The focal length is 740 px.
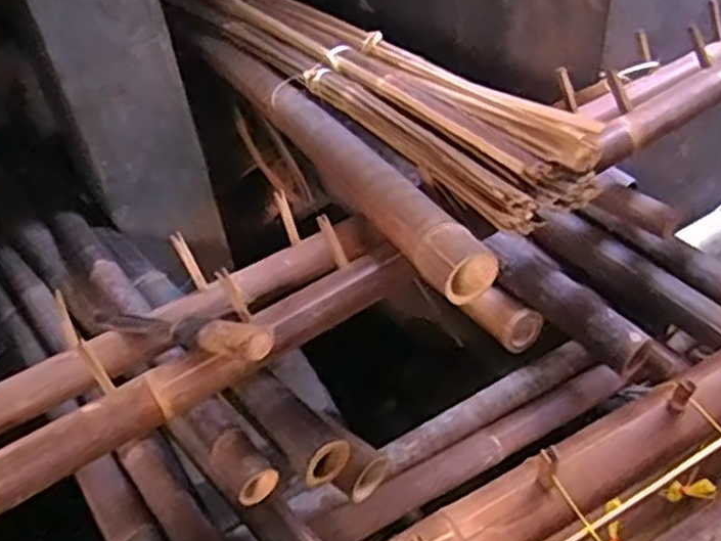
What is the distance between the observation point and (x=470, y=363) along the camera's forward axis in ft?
6.622

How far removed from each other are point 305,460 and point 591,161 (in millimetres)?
547

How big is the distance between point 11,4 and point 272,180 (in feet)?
2.062

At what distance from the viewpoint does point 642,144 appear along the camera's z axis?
1.073 m

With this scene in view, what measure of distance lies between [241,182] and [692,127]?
1060 mm

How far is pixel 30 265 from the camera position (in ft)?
4.533

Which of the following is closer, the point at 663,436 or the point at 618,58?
the point at 663,436

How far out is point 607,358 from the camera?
130.9 cm

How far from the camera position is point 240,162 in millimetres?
1656

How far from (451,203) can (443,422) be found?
562 mm

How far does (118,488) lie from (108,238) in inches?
17.30

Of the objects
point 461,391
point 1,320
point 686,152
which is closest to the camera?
point 1,320

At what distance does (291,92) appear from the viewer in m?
1.152

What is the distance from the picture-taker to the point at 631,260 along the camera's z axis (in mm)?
1367

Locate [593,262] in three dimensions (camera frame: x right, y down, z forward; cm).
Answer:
(45.6, -1.6, 142.3)

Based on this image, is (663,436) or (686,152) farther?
(686,152)

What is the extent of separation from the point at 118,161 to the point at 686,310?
1.058 meters

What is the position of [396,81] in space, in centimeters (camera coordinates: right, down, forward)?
(5.3, -27.8, 106.5)

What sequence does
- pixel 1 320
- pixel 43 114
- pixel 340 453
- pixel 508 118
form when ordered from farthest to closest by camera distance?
pixel 43 114
pixel 1 320
pixel 340 453
pixel 508 118

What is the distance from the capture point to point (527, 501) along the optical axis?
660 millimetres

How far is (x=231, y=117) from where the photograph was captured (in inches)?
63.24

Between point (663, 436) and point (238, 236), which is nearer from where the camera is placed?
point (663, 436)

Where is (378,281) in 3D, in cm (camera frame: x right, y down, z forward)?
(2.3, 1.4, 91.5)
